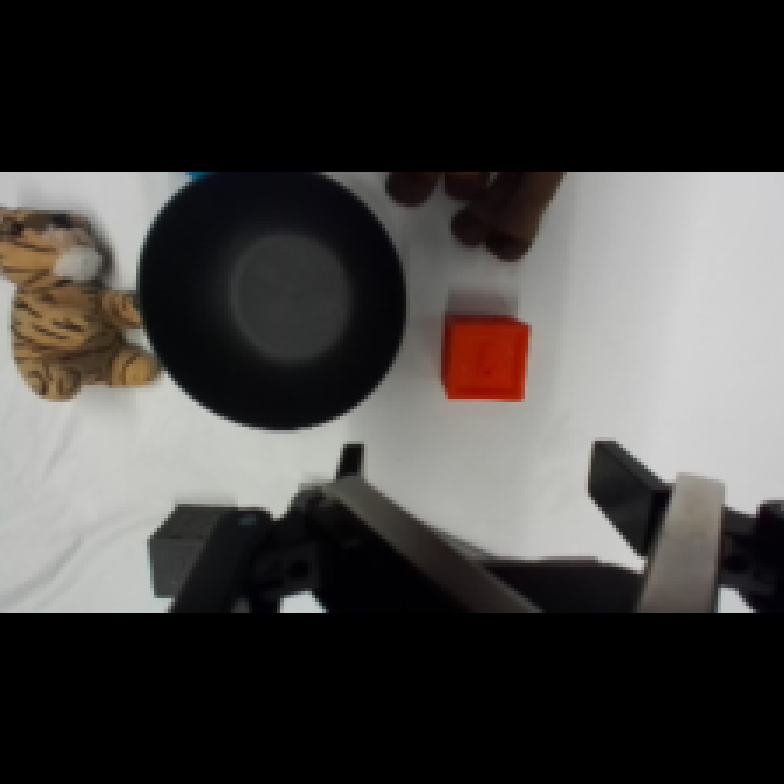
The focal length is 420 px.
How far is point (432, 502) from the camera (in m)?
0.386
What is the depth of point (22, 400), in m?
0.358
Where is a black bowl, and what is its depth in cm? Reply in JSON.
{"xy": [271, 299], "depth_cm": 33.4}
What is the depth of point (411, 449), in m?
0.371
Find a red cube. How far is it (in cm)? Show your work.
Pixel: (484, 358)
Opposite edges: (442, 358), (526, 358)
Span in pixels = 526 − 442 = 84 px
Real span ≈ 6.0 cm
Depth = focal length × real span ÷ span in pixels = 420 × 6.0 ÷ 84 = 30.0 cm
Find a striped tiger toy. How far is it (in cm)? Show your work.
Pixel: (68, 323)
Opposite edges: (58, 211), (91, 383)
Span in pixels = √((91 − 58)² + (383 − 211)²) = 175 px
Real span ≈ 12.2 cm
Depth = focal length × real span ÷ span in pixels = 420 × 12.2 ÷ 175 = 29.3 cm
